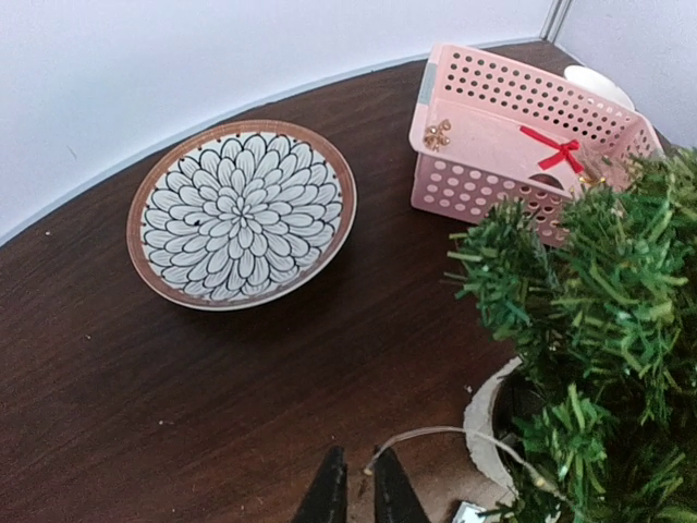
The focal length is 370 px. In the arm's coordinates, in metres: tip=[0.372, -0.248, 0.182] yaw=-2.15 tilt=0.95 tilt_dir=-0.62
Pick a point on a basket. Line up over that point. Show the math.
Basket: at (490, 185)
Spot straight below the gripper: (350, 464)
Gap right in the image ~ 0.112 m
Gap up in the image ~ 0.206 m
Image right, in the arm's axes = (cos(yaw), sin(yaw)) = (cos(-2.15), sin(-2.15)) = (-0.547, -0.837)
Image up, in the arm's axes = (-sin(yaw), cos(yaw)) = (0.837, -0.547)
Move = gap right * image right + gap up * image up = 0.112 * (-0.547, -0.837) + 0.206 * (0.837, -0.547) = (0.111, -0.206) m
New position = tip + move = (0.372, -0.248) + (0.111, -0.206) = (0.483, -0.454) m
Distance to move = sqrt(0.111**2 + (-0.206)**2) = 0.234 m
Lined up to begin with (within 0.02 m)? 0.234 >= 0.02, so no
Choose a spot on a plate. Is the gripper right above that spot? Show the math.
Plate: at (242, 214)
Spot straight below the gripper: (350, 464)
Gap right in the image ~ -0.102 m
Gap up in the image ~ 0.206 m
Image right, in the arm's axes = (cos(yaw), sin(yaw)) = (cos(-2.15), sin(-2.15)) = (-0.547, -0.837)
Image up, in the arm's axes = (-sin(yaw), cos(yaw)) = (0.837, -0.547)
Move = gap right * image right + gap up * image up = -0.102 * (-0.547, -0.837) + 0.206 * (0.837, -0.547) = (0.228, -0.027) m
New position = tip + move = (0.372, -0.248) + (0.228, -0.027) = (0.600, -0.275) m
Distance to move = sqrt(0.228**2 + (-0.027)**2) = 0.230 m
Lined up (within 0.02 m)? 0.230 >= 0.02, so no
